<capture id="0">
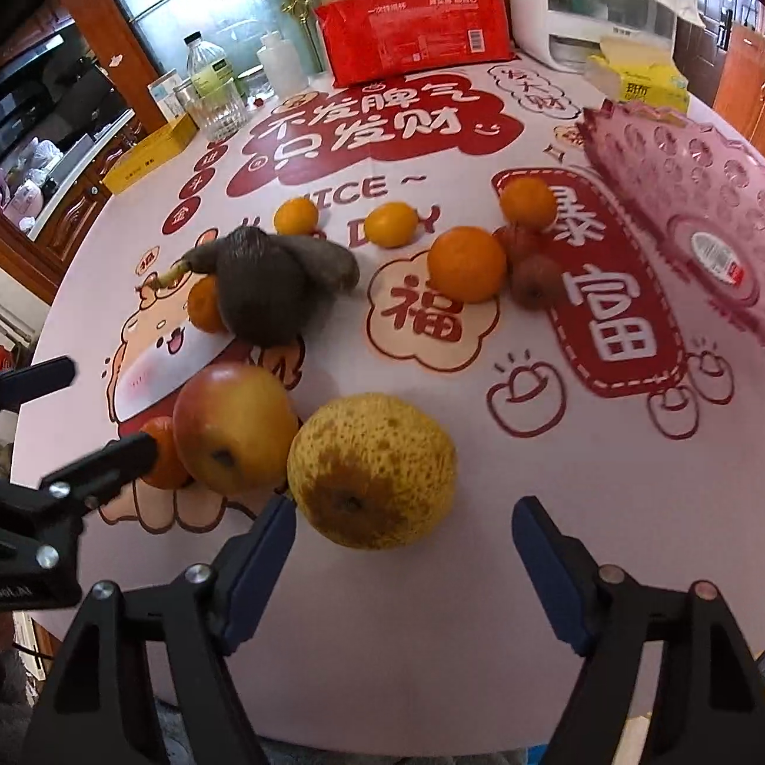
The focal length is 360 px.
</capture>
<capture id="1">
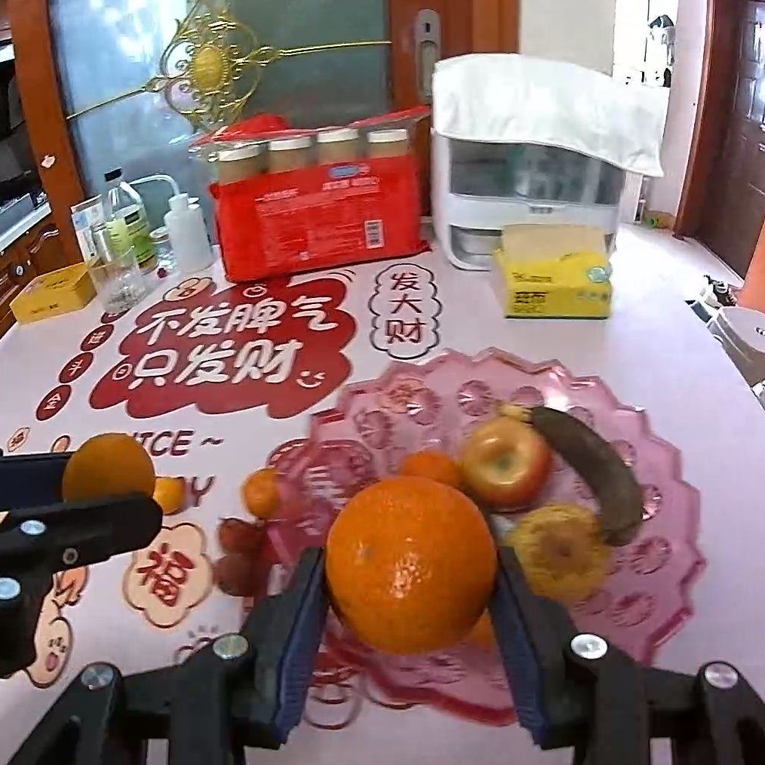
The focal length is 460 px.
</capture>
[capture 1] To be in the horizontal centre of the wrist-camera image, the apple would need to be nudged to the left.
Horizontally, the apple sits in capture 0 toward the left.
